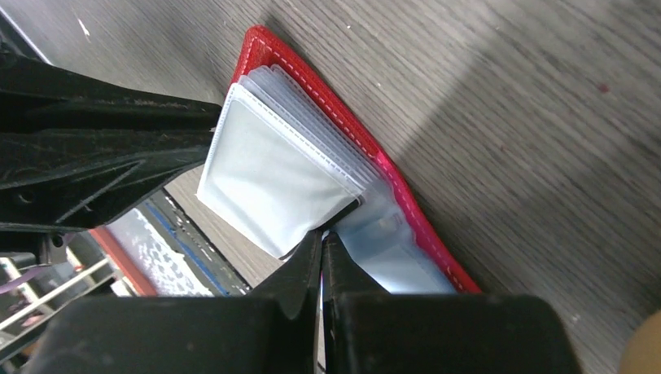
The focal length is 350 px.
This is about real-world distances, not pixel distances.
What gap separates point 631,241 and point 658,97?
3.3 cm

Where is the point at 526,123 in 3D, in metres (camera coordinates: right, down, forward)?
(0.045, -0.015, 0.081)

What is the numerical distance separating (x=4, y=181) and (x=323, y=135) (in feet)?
0.327

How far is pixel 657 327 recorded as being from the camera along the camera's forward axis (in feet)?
0.235

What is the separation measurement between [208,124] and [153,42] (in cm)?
5.9

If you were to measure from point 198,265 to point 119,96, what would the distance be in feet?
0.796

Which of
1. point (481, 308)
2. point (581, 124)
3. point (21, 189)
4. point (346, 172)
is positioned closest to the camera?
point (481, 308)

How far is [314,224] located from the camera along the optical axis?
13.6 cm

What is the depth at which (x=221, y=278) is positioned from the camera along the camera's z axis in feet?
1.079

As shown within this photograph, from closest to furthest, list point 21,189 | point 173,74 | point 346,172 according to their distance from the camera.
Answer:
point 346,172 < point 21,189 < point 173,74

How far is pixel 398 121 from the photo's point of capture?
0.104 m

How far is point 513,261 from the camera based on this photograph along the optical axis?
0.103 metres

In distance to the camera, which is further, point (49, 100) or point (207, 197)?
point (207, 197)

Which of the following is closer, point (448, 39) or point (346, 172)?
point (448, 39)

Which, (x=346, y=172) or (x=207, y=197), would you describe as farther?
(x=207, y=197)

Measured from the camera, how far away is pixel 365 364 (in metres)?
0.030

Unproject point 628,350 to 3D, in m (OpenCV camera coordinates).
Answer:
(0.066, 0.036, 0.077)

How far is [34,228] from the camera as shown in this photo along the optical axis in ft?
0.445

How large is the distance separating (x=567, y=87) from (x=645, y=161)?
0.021 m

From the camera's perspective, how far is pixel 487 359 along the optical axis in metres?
0.031

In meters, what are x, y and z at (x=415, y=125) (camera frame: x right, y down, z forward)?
(0.024, -0.017, 0.101)

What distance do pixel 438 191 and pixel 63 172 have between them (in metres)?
0.125

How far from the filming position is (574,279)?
0.305 ft
